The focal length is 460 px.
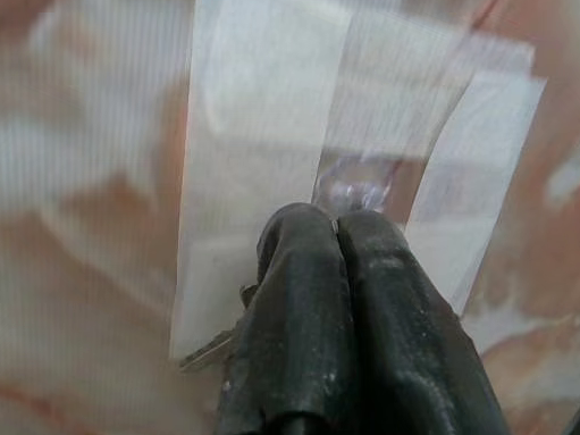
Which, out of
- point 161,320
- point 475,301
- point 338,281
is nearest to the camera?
point 338,281

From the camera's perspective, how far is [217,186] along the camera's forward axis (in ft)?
0.34

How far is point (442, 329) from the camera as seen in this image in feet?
0.20

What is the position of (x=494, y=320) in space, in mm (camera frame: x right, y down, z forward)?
(77, 39, 171)

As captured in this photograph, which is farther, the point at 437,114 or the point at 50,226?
the point at 437,114

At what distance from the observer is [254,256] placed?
0.12 meters

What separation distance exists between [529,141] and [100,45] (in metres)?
0.12

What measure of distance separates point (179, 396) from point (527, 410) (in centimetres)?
17.4

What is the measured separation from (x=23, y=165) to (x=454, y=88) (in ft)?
0.33

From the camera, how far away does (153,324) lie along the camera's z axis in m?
0.12

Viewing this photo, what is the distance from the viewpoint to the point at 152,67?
90mm

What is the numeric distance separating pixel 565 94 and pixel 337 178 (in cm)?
7.4

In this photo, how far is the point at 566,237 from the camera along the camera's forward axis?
16.1cm

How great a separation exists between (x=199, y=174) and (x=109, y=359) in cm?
5.5

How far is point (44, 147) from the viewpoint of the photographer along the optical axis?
0.298 feet

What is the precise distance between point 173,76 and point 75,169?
0.03m

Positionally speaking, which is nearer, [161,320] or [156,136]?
[156,136]

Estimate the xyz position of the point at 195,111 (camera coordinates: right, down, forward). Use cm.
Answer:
(-2.0, -2.2, 9.6)

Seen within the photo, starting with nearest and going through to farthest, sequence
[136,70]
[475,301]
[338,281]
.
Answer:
[338,281]
[136,70]
[475,301]

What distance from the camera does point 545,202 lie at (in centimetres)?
14.8

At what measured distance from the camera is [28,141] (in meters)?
0.09

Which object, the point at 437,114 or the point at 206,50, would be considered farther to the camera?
the point at 437,114

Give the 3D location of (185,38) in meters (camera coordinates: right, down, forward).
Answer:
(-0.021, -0.035, 0.089)
